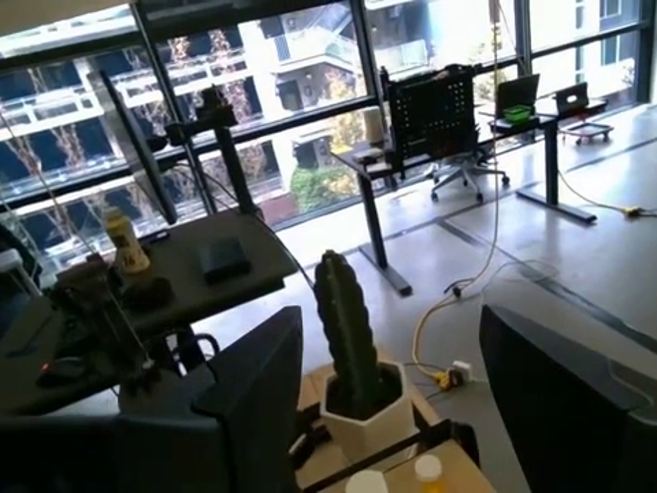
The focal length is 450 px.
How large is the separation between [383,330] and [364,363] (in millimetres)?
1784

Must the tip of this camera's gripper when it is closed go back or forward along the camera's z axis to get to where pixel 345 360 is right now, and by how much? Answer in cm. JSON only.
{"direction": "forward", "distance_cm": 51.0}

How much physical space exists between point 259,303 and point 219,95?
1.788 metres

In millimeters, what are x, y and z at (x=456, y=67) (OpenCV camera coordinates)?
(665, -926, 2255)

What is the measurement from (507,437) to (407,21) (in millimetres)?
3317

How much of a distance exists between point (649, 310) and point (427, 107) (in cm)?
145.4

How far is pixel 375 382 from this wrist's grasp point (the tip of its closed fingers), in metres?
0.558

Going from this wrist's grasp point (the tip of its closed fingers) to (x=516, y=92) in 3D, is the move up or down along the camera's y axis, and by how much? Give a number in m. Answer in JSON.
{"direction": "up", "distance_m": 0.954}

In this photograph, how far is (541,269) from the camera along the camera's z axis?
251.3cm

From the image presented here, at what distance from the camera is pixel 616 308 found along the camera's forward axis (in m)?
2.078

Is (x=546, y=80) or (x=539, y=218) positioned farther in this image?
(x=546, y=80)

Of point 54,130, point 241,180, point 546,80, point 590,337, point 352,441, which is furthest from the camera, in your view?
point 546,80

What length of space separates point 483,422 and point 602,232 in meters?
1.690

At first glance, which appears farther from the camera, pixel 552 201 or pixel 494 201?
pixel 494 201

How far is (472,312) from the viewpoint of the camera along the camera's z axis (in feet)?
7.589

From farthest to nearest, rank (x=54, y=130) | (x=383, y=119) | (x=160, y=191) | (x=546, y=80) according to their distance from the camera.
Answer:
(x=546, y=80) → (x=54, y=130) → (x=383, y=119) → (x=160, y=191)

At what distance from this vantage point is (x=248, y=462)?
0.068m

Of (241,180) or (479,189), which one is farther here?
(479,189)

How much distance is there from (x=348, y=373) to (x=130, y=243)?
32.33 inches

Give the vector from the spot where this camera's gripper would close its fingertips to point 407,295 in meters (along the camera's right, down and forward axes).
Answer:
(0.453, 0.270, 2.505)

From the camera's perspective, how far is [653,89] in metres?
4.557

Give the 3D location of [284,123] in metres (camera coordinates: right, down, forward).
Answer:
(-0.359, -1.006, 3.675)

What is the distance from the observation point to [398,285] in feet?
8.797

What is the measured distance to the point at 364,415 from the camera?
63.6 centimetres

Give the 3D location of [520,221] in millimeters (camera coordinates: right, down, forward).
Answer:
(1366, -180, 3062)

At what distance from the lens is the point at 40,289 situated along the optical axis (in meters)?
2.511

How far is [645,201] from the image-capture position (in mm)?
2887
